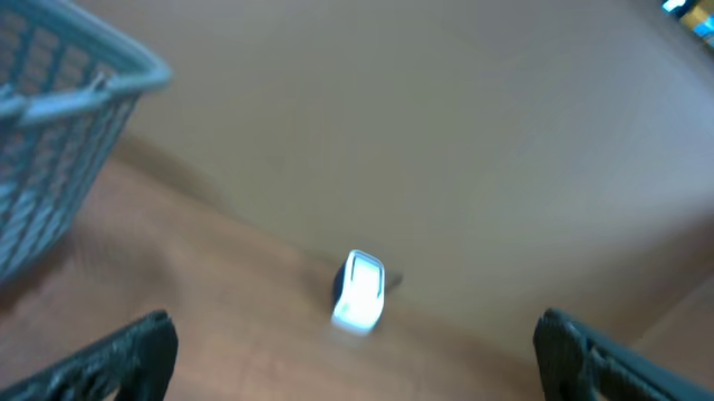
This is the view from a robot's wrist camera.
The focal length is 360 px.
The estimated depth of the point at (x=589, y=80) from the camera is 0.670 m.
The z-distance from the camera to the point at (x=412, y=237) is 0.794 m.
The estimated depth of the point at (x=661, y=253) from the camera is 0.838 m.
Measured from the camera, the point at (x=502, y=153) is 0.723 m away.
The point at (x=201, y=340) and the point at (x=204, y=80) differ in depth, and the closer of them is the point at (x=201, y=340).
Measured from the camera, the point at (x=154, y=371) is 0.086 m away.
